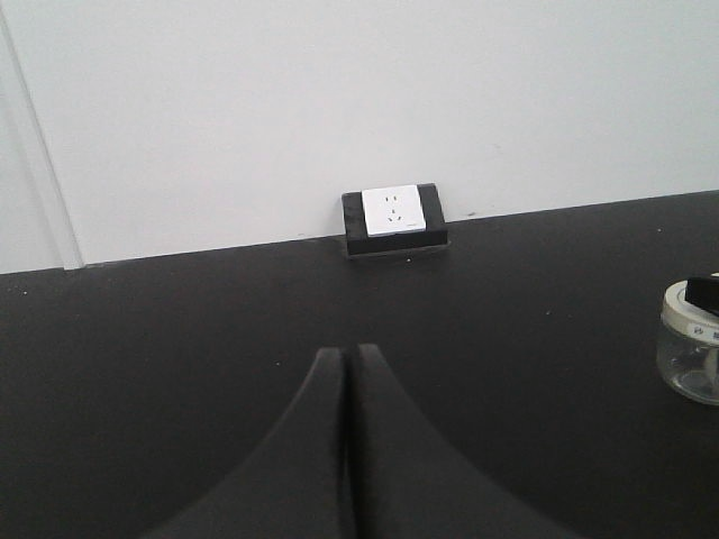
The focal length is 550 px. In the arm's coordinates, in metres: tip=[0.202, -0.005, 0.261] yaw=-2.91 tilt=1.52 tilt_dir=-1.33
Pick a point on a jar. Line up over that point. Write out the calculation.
Jar: at (688, 347)
Going straight down, the gripper lands: below the image
Offset right in the image ≈ 0.241 m
Offset up in the image ≈ 0.249 m
Image right, in the arm's axes = (cos(yaw), sin(yaw)) = (cos(-2.91), sin(-2.91)) = (-0.973, -0.230)
Image up, in the arm's axes = (-sin(yaw), cos(yaw)) = (0.230, -0.973)
Move = offset right × image right + offset up × image up = 0.241 × (-0.973, -0.230) + 0.249 × (0.230, -0.973) = (-0.177, -0.298) m
Target = tip + move = (0.202, -0.005) + (-0.177, -0.298) = (0.025, -0.303) m
Length of the move = √((-0.177)² + (-0.298)²) = 0.347 m
Lined up before the move (within 0.02 m)? 0.347 ≥ 0.02, so no
